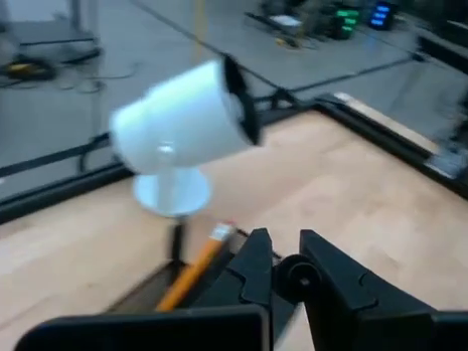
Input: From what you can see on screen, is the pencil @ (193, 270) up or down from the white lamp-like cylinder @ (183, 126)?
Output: Down
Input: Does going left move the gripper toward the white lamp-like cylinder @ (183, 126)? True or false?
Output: True
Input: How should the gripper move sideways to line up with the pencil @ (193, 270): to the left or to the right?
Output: Left
